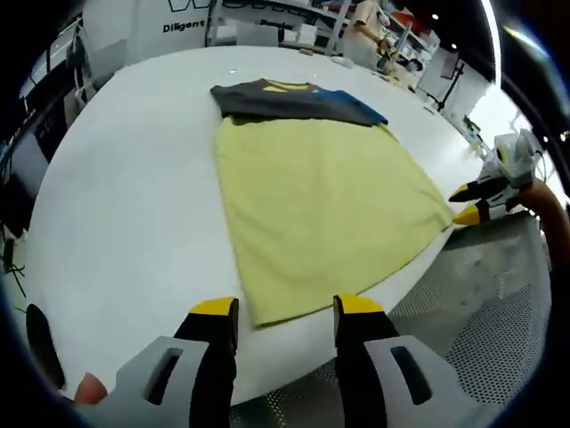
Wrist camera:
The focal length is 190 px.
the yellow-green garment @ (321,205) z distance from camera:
19 cm
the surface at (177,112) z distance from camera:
23 cm
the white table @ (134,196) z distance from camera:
15 cm
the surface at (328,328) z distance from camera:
13 cm
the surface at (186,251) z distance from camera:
14 cm
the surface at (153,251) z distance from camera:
13 cm
